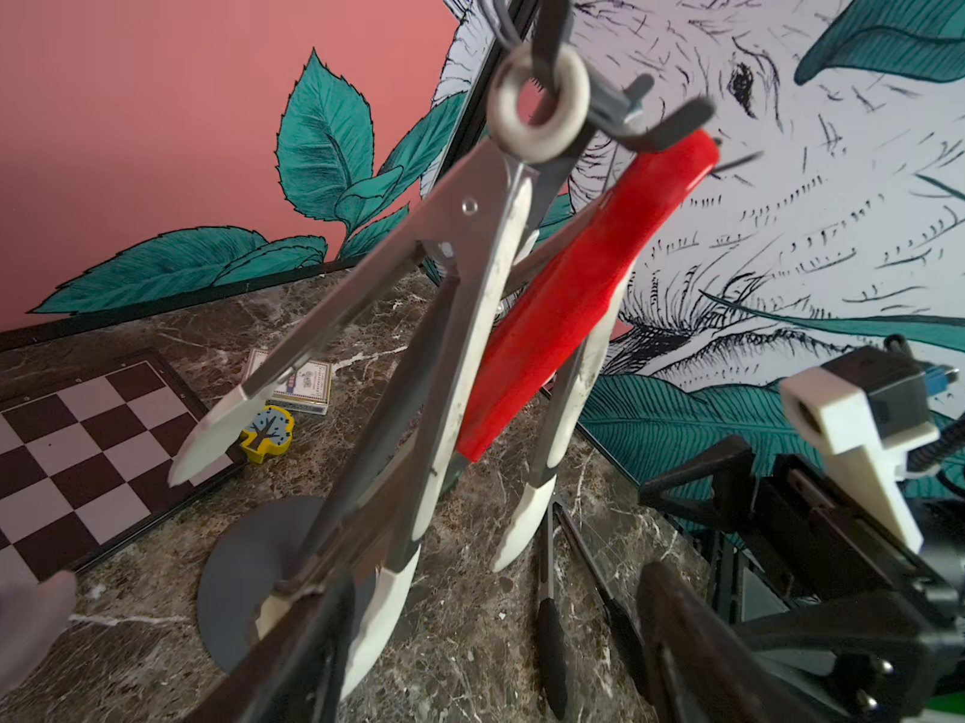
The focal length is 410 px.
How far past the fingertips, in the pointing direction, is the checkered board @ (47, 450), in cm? 17.9cm.
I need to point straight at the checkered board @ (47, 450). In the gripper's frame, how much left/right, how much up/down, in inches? Left: 13.2in / down: 4.5in.
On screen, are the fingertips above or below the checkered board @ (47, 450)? Below.
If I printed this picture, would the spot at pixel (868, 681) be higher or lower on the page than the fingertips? Lower.
